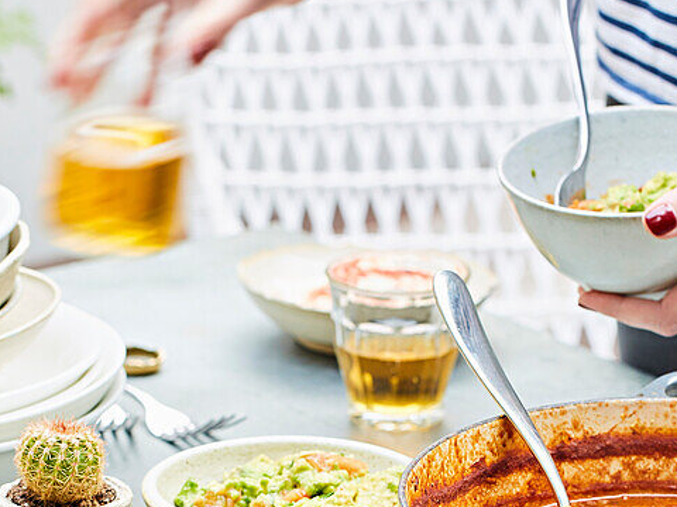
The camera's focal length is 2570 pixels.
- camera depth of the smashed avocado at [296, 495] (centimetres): 155.2
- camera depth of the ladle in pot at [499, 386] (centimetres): 140.7
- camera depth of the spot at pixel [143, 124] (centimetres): 150.9
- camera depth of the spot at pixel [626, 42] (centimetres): 194.9
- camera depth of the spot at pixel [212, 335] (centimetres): 201.7
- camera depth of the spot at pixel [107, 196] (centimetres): 150.2
